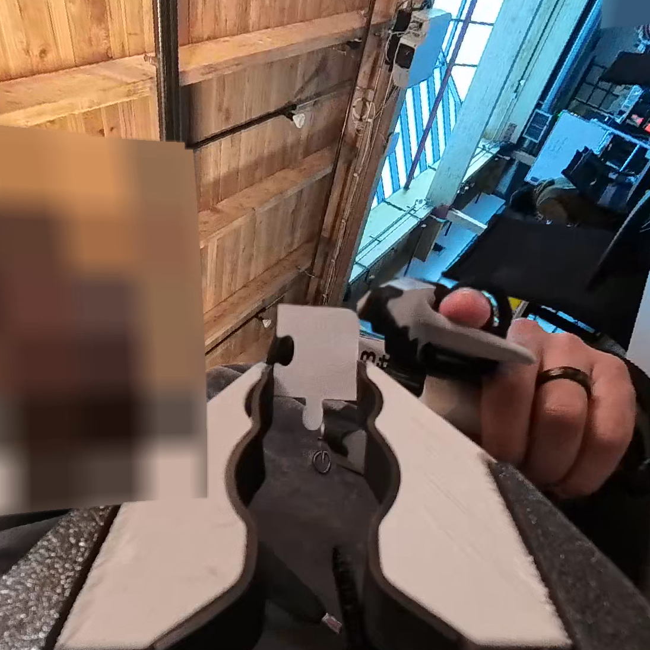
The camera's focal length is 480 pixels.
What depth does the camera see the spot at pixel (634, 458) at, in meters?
0.232 meters.
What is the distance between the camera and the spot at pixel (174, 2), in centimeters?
288.5 centimeters.
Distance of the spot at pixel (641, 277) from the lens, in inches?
41.6 inches.
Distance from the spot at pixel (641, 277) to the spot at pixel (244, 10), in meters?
3.773 meters.
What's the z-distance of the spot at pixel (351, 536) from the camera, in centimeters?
34.8 centimeters.
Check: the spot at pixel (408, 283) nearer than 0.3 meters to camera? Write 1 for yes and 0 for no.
1
